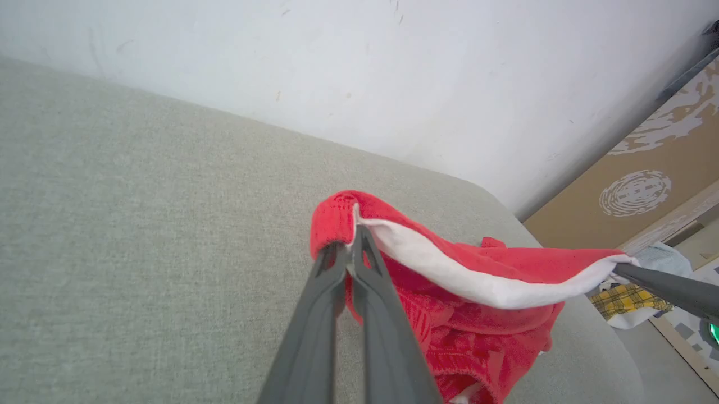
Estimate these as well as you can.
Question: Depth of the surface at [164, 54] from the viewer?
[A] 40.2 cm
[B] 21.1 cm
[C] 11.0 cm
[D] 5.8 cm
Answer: A

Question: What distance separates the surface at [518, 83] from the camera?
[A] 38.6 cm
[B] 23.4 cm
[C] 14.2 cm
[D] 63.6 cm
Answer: D

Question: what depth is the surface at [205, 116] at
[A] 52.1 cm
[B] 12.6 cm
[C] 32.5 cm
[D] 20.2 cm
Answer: C

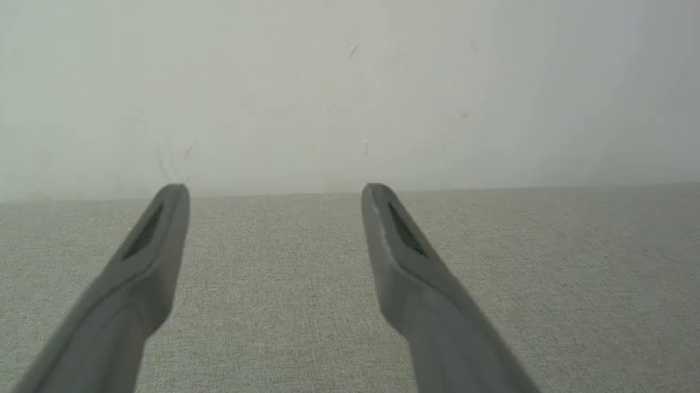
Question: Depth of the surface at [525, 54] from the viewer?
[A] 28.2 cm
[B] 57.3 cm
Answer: B

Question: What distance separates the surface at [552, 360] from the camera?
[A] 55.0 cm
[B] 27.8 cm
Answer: B

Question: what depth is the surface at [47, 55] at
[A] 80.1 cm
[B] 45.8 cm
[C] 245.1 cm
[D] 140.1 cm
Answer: B

